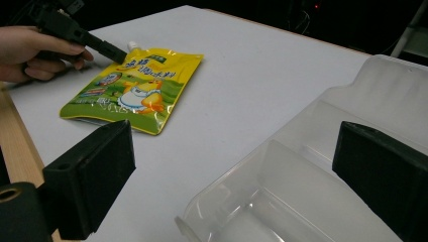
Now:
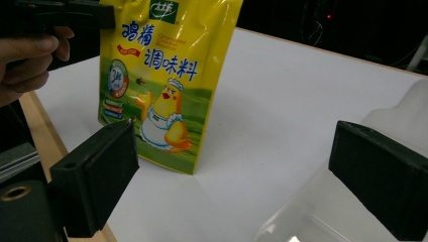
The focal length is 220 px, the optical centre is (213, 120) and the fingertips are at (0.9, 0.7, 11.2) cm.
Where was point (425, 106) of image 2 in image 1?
[377, 83]
